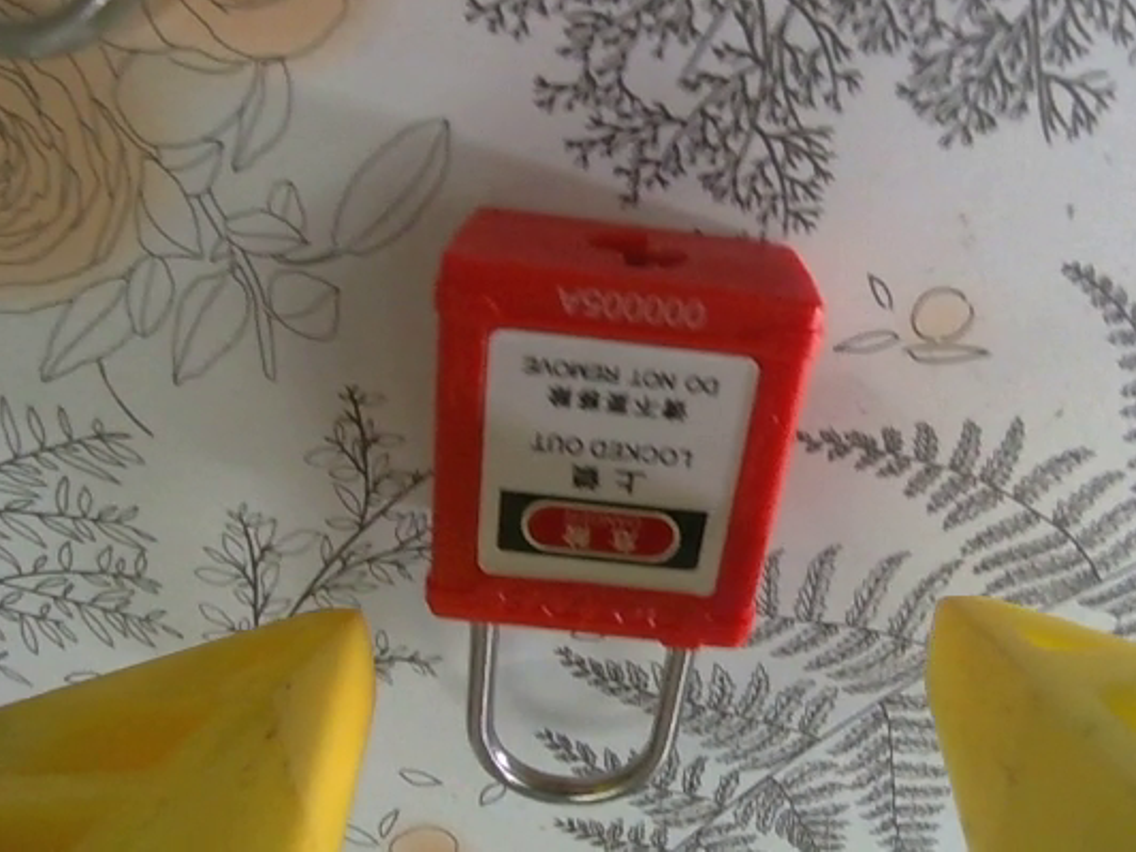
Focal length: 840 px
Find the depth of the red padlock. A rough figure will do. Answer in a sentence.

Looking through the camera, the red padlock is about 9 centimeters away.

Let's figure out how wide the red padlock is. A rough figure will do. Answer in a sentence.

Side to side, the width of the red padlock is about 4 centimeters.

